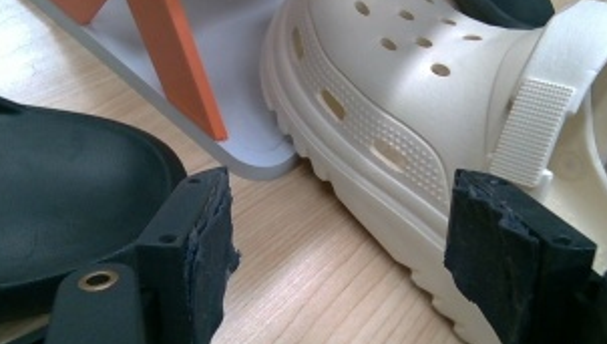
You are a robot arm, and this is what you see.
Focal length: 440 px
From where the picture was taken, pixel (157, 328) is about 72 millimetres away.
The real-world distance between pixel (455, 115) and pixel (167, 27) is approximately 130 millimetres.
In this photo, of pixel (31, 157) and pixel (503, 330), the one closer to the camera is pixel (503, 330).
